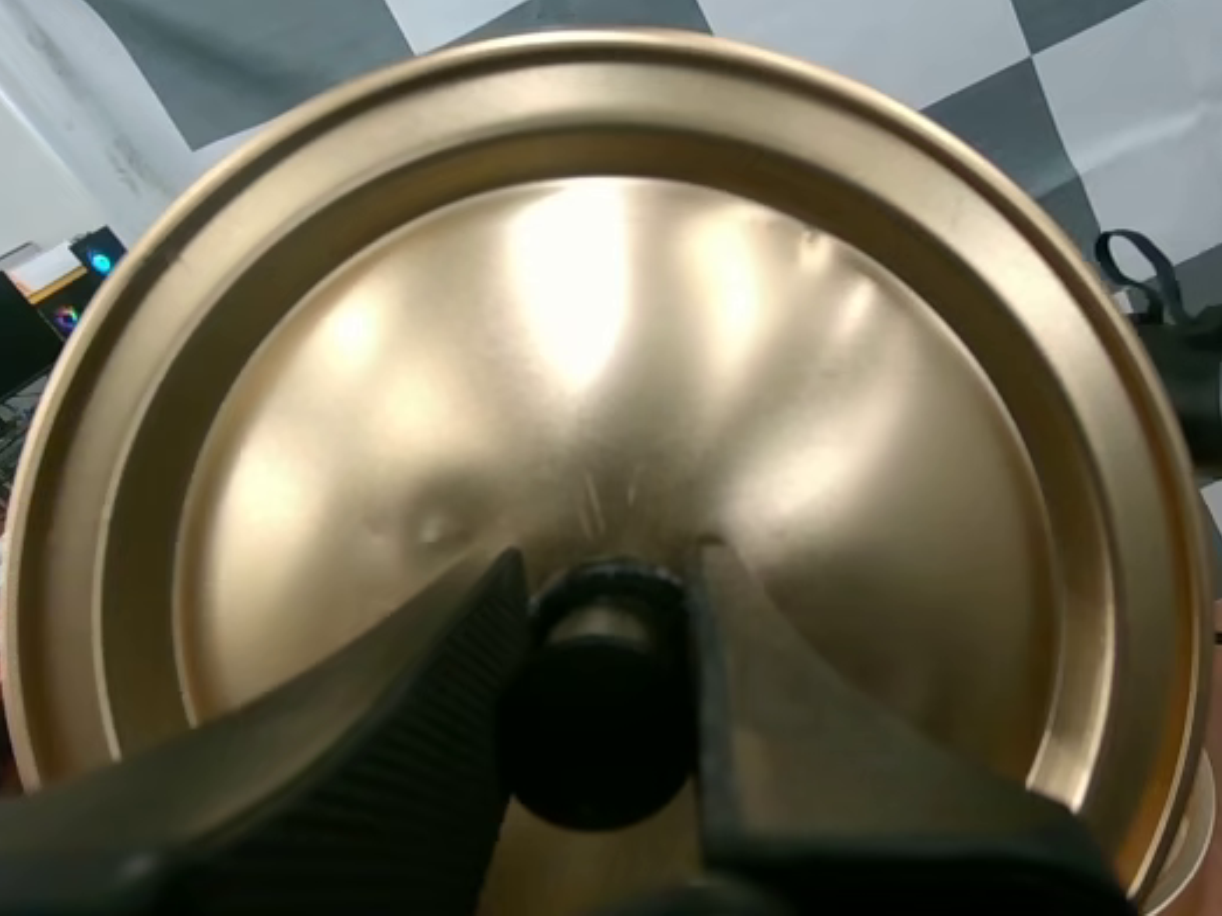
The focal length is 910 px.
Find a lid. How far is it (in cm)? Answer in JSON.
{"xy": [573, 297], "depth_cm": 15.0}
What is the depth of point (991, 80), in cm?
53.4
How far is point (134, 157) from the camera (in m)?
0.540
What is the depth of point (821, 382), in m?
0.151
